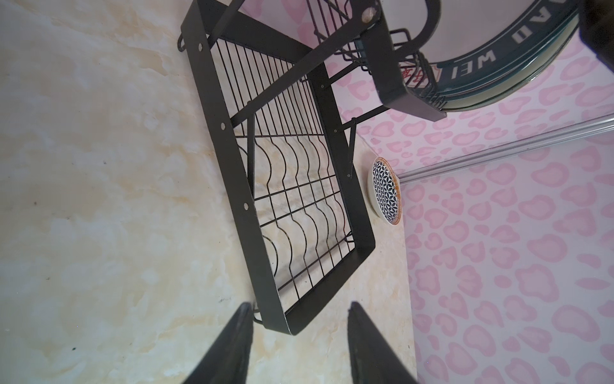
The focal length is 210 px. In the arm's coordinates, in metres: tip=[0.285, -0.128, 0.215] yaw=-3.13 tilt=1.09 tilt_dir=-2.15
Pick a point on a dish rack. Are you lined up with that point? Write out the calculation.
Dish rack: pixel (284, 151)
Where the gripper would land if lowered vertically: (157, 293)
Offset right in the picture ~ 0.159 m
Offset up in the picture ~ 0.219 m
Picture right, in the arm's axes = (cos(yaw), sin(yaw)) = (cos(-3.13), sin(-3.13)) = (-1.000, -0.012)
Picture up, in the arm's axes = (-sin(yaw), cos(yaw)) = (0.012, -1.000)
Move = offset right * picture right + offset up * picture up = 0.159 * (-1.000, -0.012) + 0.219 * (0.012, -1.000) = (-0.156, -0.221) m
New position = tip + move = (0.285, -0.128) + (-0.156, -0.221) = (0.129, -0.349) m
Length of the move = sqrt((-0.156)**2 + (-0.221)**2) = 0.271 m
Lined up (within 0.02 m)? 0.271 >= 0.02, so no
